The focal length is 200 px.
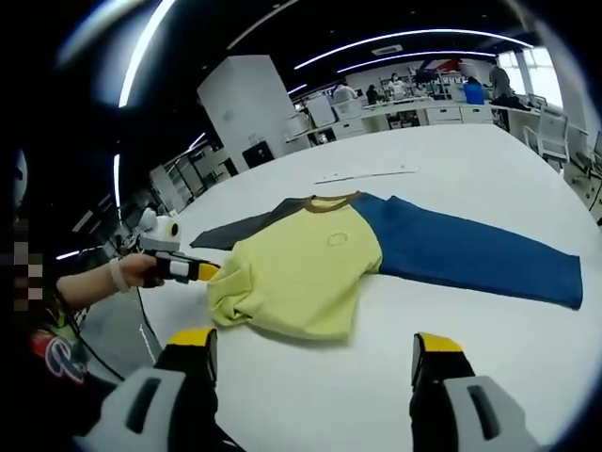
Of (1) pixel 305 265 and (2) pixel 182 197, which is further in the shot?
(2) pixel 182 197

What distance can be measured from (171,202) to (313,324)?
604.2 cm

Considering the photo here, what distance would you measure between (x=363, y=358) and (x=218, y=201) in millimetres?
1058

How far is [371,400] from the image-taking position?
0.401ft

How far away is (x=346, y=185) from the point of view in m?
0.482

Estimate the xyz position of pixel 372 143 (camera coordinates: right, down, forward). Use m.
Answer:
(0.260, -0.411, 0.740)

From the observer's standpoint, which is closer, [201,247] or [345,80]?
[201,247]

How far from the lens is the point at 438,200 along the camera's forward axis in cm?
29.3

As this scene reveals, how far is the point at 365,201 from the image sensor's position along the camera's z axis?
37.1cm

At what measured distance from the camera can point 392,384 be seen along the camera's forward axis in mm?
127

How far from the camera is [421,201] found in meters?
0.311

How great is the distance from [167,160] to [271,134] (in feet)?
13.003

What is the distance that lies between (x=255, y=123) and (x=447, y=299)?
122.75 inches

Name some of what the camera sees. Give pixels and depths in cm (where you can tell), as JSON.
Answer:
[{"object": "dark grey sleeve", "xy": [240, 231], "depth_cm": 50.8}, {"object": "white table", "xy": [489, 169]}, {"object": "blue sleeve", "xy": [470, 259], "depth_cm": 18.1}, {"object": "thin pale strip", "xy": [362, 174], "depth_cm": 49.7}]

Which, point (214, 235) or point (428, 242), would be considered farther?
point (214, 235)

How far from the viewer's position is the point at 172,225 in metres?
0.290

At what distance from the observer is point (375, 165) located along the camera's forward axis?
518 mm

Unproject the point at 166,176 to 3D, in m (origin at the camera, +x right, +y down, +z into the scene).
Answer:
(-4.167, -1.848, 4.385)
